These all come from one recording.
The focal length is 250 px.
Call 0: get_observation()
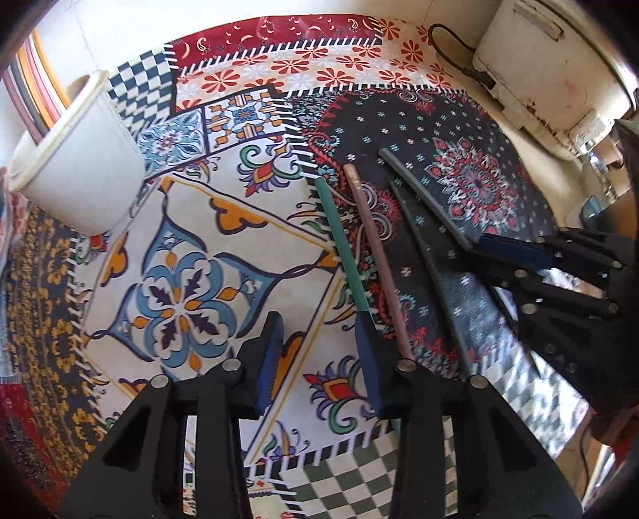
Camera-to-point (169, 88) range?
~0.178 m
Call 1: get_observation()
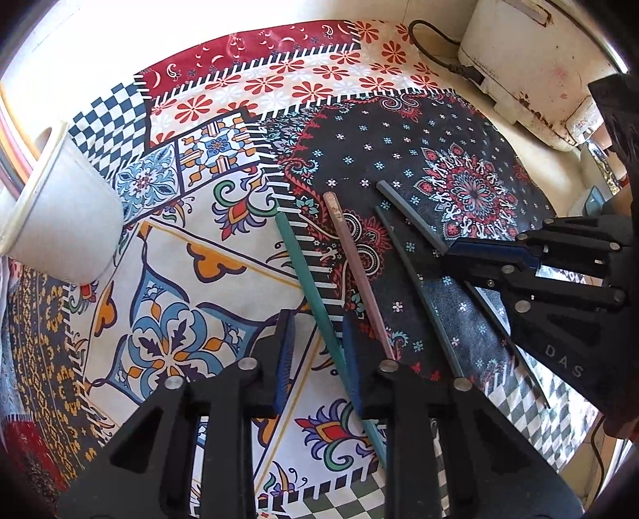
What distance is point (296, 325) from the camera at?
~0.127 m
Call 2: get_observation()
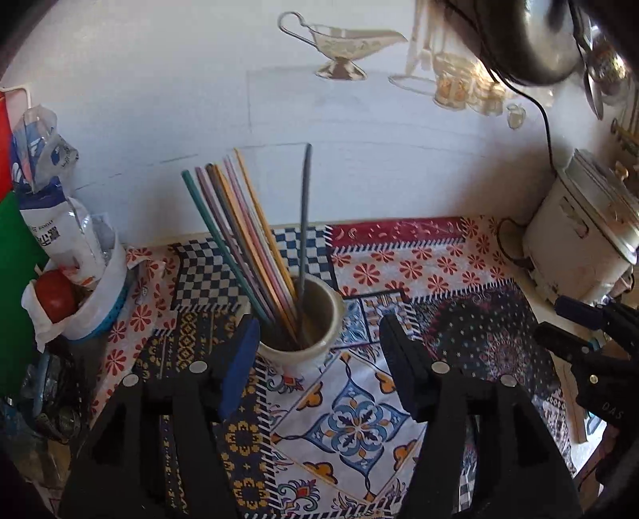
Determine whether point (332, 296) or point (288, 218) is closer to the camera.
point (332, 296)
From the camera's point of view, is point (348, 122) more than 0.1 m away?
yep
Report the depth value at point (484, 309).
~0.322 m
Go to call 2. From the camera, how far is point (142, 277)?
~0.300 m
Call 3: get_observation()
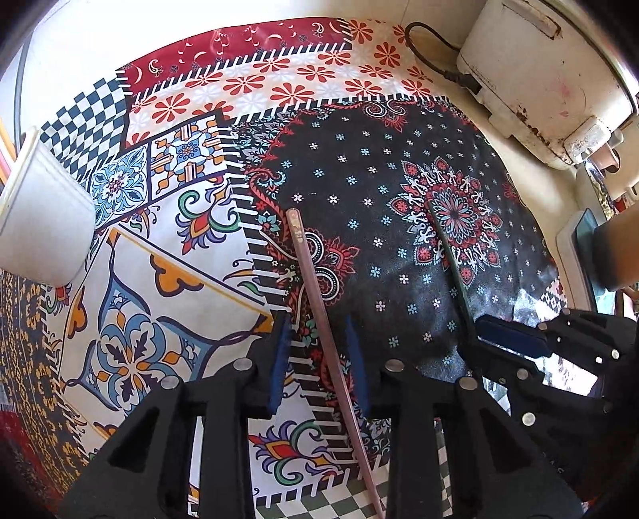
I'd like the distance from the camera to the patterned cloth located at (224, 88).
~0.177 m
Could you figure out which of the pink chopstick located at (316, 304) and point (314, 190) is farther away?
point (314, 190)
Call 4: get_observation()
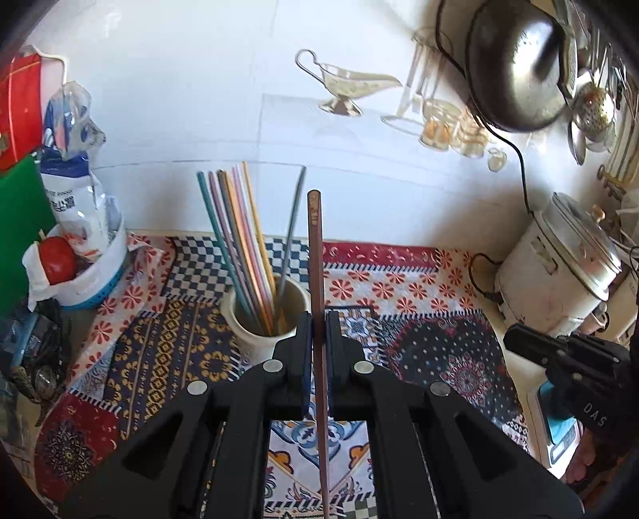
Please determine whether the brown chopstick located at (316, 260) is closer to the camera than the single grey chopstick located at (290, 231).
yep
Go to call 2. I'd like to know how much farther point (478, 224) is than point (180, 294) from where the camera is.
~0.076 m
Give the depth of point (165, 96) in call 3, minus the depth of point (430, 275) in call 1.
0.027 m
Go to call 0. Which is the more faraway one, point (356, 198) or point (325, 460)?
point (356, 198)
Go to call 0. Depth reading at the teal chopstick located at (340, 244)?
~0.141 m
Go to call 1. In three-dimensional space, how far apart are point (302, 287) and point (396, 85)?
~0.234 m
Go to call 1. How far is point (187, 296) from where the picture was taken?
~0.128 m
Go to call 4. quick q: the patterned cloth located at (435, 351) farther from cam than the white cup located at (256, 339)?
yep
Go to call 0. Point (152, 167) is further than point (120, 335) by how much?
~0.038 m
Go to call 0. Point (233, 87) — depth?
~0.183 m
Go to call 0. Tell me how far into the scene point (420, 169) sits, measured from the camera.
~0.169 m
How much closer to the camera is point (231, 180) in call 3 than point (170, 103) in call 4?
0.077 m
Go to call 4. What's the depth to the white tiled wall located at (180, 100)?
~0.227 m
